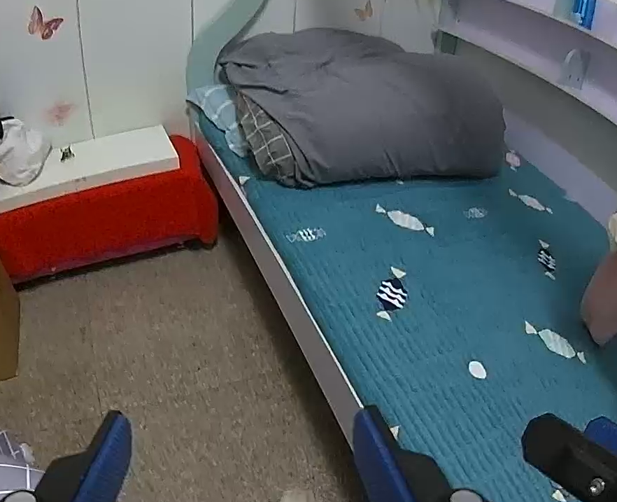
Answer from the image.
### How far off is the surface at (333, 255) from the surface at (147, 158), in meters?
0.737 m

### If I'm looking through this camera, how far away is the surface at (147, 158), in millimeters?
1316 mm

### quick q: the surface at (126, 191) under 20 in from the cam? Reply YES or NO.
NO

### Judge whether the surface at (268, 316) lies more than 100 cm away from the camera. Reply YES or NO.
YES

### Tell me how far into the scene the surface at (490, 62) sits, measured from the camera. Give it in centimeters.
162.6 cm

